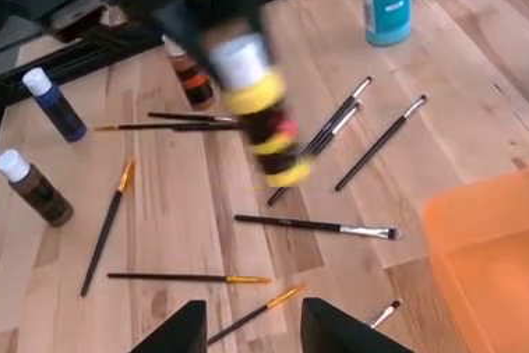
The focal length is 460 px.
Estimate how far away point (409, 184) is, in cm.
40.6
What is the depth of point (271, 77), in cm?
26.7
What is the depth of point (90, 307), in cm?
44.3
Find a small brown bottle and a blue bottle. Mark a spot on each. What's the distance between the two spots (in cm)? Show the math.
Small brown bottle: at (28, 180), depth ≈ 46.5 cm
Blue bottle: at (49, 98), depth ≈ 55.5 cm
Difference in the image plane ≈ 11.3 cm
Depth difference = 55.5 - 46.5 = 9.0 cm
Total distance = √(difference in the image plane² + depth difference²) = √(11.3² + 9.0²) = 14.4 cm
